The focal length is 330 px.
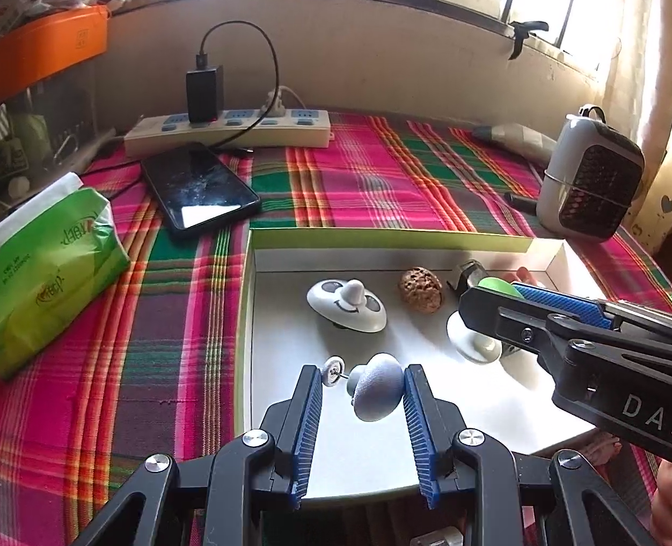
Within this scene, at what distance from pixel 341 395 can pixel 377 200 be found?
0.189 meters

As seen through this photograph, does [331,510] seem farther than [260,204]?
No

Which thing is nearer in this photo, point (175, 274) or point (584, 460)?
point (584, 460)

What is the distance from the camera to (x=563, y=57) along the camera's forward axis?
1.418 feet

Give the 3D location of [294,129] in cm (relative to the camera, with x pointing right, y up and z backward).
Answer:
(-4.8, 16.2, -34.9)

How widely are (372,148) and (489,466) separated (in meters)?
0.380

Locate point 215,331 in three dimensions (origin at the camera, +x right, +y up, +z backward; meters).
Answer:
(-0.069, -0.033, -0.179)

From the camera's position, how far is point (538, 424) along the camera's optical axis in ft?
0.488

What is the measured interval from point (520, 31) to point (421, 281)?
55.7 centimetres

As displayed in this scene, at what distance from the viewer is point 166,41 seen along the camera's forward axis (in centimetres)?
35.9

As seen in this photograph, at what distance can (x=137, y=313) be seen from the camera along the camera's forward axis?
180 mm

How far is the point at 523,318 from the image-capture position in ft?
0.352

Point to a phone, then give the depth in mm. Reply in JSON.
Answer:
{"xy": [198, 188], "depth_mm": 266}

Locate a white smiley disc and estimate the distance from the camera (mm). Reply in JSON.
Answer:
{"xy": [345, 303], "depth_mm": 172}

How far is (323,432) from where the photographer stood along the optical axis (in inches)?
5.62

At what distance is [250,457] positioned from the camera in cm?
6.9

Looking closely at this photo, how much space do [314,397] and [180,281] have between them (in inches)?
5.68

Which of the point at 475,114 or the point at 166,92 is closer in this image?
the point at 166,92

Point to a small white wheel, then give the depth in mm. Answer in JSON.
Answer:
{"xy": [332, 371], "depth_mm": 124}

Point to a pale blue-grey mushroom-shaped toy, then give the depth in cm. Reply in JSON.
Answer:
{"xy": [379, 394], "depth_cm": 10.7}

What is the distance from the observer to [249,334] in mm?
170

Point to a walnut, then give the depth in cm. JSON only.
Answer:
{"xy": [420, 290], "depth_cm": 18.7}
